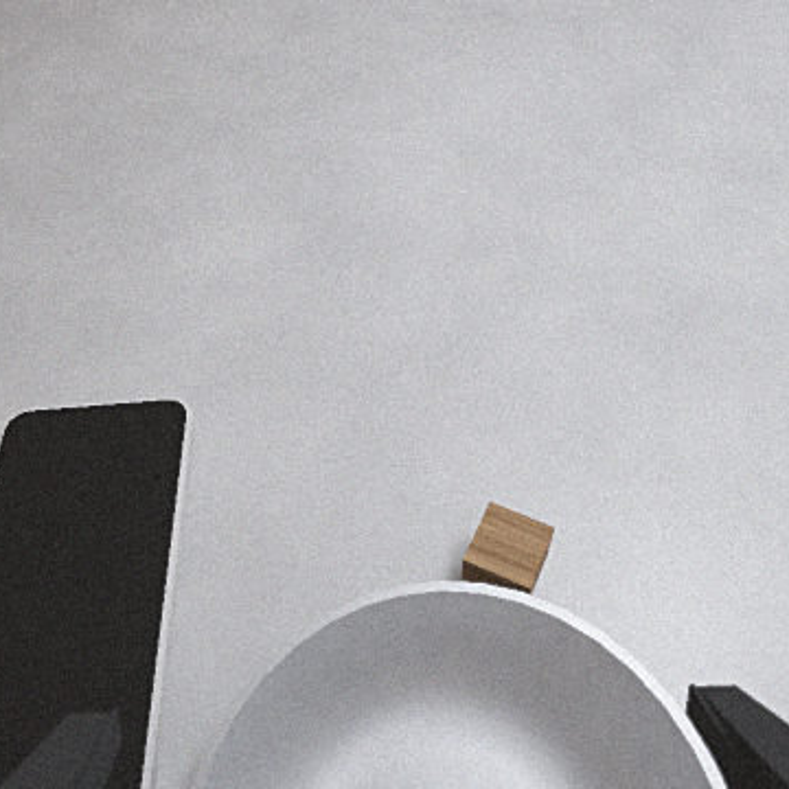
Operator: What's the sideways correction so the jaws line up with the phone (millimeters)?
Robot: 105mm to the left
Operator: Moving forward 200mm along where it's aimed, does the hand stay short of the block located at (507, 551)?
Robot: nope
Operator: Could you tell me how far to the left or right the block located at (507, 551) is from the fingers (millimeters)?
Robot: 40mm to the right
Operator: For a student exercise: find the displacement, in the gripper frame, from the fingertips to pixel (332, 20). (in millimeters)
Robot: 13mm to the left, 174mm up and 400mm forward
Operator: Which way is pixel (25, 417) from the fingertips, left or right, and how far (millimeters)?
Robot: 136mm to the left
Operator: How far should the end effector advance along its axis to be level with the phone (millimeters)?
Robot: 110mm
